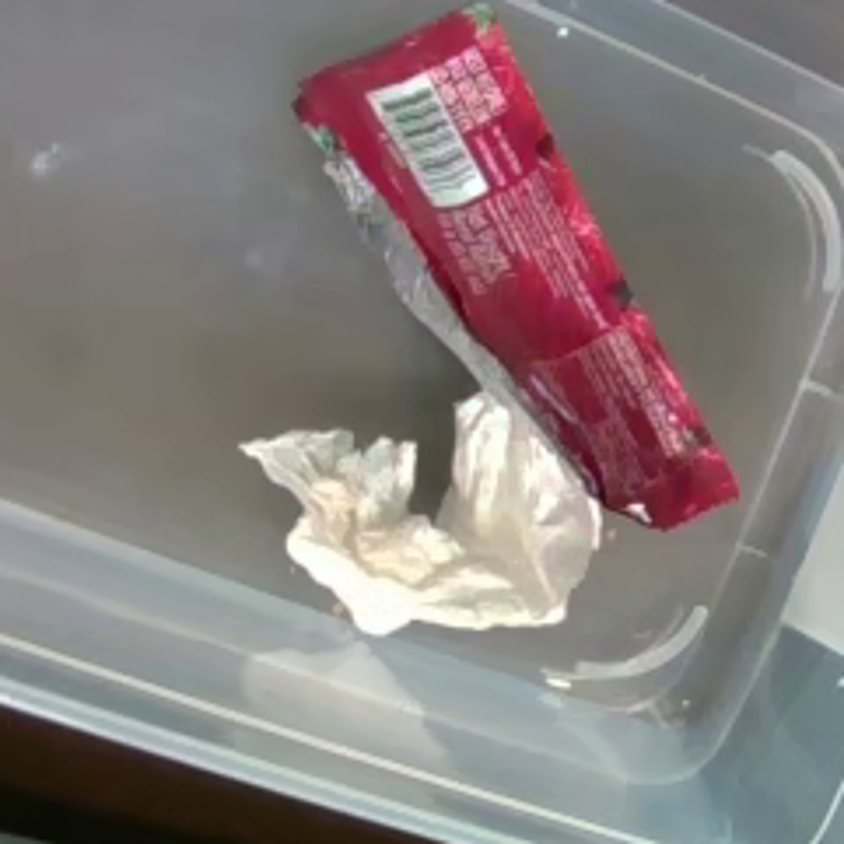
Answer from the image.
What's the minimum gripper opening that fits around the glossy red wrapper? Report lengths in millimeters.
Approximately 45 millimeters.
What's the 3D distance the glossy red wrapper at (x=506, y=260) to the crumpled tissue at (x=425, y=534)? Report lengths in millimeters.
Around 67 millimeters.
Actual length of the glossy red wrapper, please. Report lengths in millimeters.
Around 128 millimeters long.
